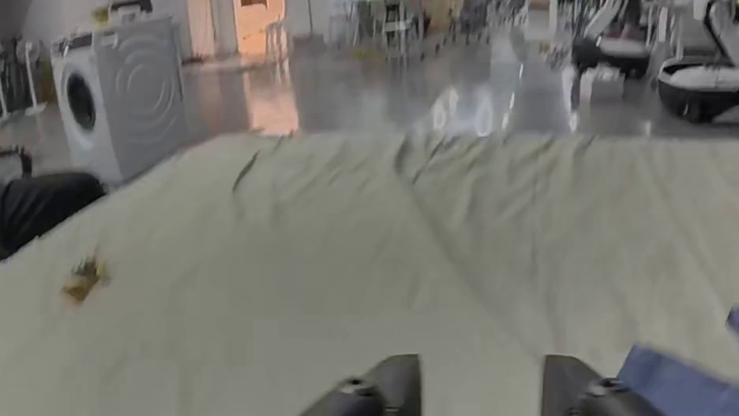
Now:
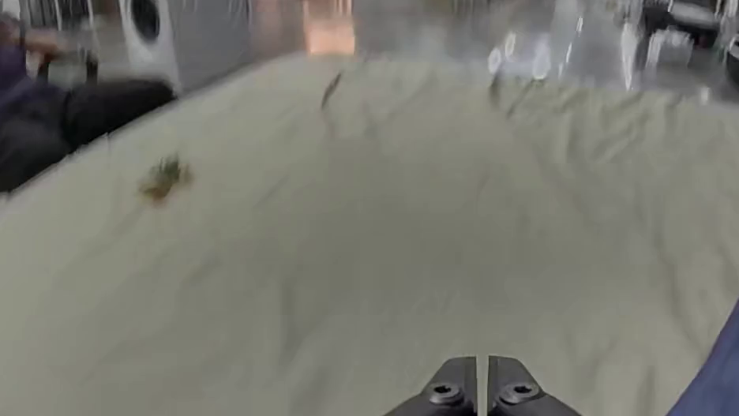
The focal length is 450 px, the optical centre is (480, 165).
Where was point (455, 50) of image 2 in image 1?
[393, 110]
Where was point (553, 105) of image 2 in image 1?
[459, 165]
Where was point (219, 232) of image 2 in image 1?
[133, 327]
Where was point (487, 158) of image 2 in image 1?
[385, 231]
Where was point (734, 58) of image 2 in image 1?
[665, 84]
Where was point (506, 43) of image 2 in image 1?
[448, 98]
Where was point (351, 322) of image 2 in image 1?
[242, 409]
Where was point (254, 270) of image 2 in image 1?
[161, 363]
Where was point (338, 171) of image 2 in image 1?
[241, 259]
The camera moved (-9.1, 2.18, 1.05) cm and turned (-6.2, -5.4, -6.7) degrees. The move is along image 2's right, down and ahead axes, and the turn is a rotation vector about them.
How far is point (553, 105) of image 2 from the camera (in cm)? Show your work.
Same point in image 1: (459, 165)
Lens distortion: small
With the camera's turn undone = (459, 165) rotated by (6.2, 5.4, 6.7) degrees = (504, 116)
Disparity in x = 504 − 553 = -49 px
Pixels from centre = 504 − 480 = 24 px
Depth = (focal length × move right − pixels from centre × move ahead) ÷ disparity = (450 × (-9.1) − 24 × 1.05) ÷ (-49) = (-4095 − 25.2) ÷ (-49) = -4120.2 ÷ (-49) = 84.1 cm
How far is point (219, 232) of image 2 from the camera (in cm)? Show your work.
Same point in image 1: (133, 327)
Lens distortion: too large to triangulate
Depth by eye ≈ 44.0 cm
